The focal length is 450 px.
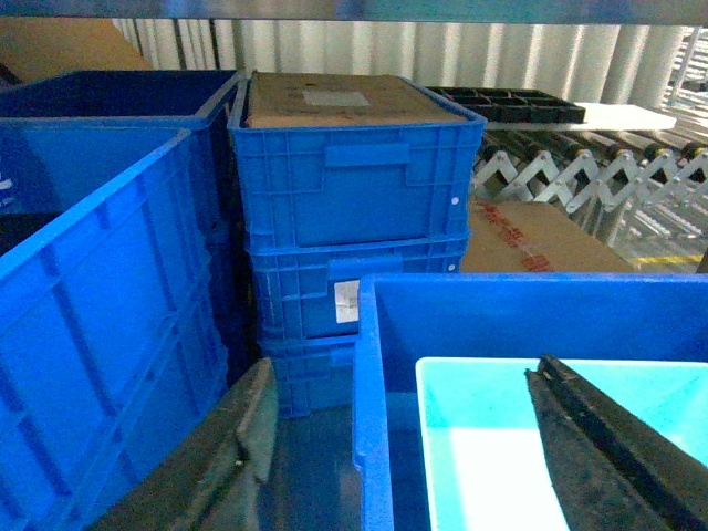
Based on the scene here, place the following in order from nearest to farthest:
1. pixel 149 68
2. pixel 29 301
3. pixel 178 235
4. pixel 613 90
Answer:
pixel 29 301 < pixel 178 235 < pixel 149 68 < pixel 613 90

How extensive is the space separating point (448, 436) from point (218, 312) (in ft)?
1.235

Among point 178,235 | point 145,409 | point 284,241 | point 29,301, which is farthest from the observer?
point 284,241

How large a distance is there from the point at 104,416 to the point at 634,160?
1242mm

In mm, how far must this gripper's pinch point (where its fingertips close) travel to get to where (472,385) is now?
419

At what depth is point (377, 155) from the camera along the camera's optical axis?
54.7cm

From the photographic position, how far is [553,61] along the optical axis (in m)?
1.581

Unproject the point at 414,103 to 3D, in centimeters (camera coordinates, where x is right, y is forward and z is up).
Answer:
(7.7, 69.1, 26.6)

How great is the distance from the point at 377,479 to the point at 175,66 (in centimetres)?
142.7

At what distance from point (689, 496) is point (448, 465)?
0.452 metres

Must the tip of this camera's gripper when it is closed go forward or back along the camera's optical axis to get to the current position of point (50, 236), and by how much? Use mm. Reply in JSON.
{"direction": "forward", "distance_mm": 173}

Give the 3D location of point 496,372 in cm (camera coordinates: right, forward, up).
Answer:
(14.2, 48.3, -10.3)

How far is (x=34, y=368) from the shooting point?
26.4 centimetres

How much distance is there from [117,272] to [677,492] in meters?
0.384

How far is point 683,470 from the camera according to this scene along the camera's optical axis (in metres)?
0.066

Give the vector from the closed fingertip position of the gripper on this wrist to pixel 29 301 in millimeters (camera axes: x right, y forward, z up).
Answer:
(-200, 157, 8)

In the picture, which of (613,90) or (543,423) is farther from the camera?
(613,90)

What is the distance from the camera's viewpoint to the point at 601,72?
158.2 centimetres

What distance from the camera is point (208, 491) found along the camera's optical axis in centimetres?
6.6

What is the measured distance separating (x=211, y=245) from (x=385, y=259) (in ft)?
0.794

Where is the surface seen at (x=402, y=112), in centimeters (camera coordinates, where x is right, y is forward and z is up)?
(5.4, 63.6, 23.2)

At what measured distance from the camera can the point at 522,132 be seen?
119.5 centimetres

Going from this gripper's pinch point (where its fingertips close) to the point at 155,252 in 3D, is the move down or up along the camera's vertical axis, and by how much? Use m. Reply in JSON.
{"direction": "up", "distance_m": 0.045}

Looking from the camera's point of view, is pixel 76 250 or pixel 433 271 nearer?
pixel 76 250

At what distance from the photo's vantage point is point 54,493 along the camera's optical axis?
284mm

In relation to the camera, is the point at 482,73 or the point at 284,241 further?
the point at 482,73

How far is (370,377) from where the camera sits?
0.365 m
